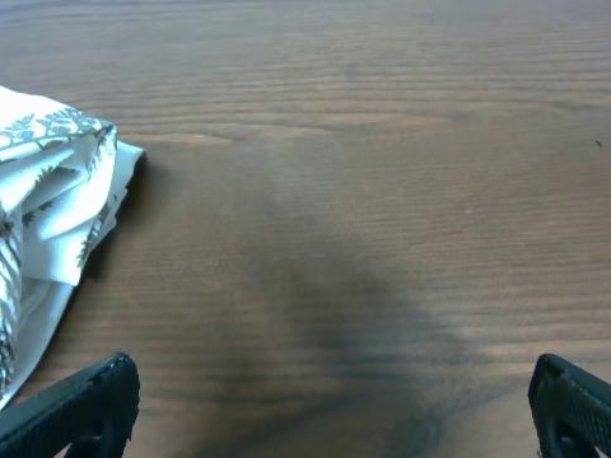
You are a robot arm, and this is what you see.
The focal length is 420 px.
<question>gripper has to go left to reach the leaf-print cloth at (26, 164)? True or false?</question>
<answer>true</answer>
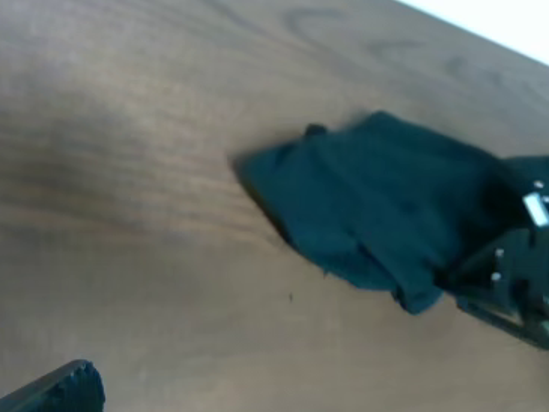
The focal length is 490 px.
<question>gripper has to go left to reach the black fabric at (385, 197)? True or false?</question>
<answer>false</answer>
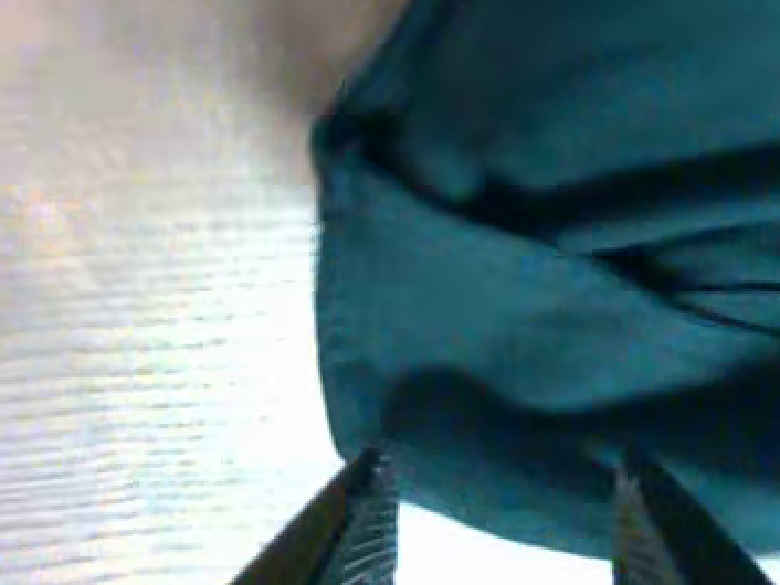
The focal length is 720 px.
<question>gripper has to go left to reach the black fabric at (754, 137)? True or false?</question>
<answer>false</answer>
